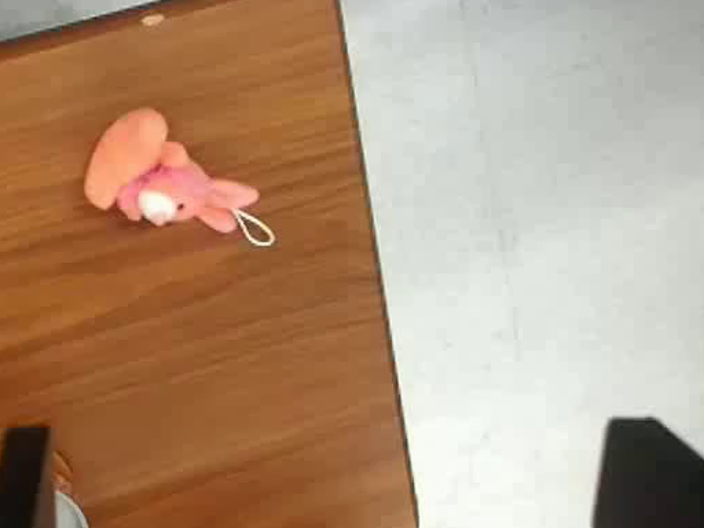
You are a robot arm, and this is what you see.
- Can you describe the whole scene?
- A pink and orange plush toy with long ears and a white loop lies on a brown wood-grain table. Beside the table is a pale grey floor, and dark gripper fingers show at the lower corners. Part of a whitish round object peeks in at the bottom left.
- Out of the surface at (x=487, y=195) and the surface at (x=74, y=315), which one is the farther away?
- The surface at (x=487, y=195).
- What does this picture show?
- It shows a small pink, long-eared plush toy lying on a brown wooden-looking table, seen from above.
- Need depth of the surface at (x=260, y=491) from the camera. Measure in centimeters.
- 56.9 centimetres.
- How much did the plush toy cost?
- The photo can't tell.
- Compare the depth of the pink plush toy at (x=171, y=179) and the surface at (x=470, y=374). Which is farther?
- The surface at (x=470, y=374).
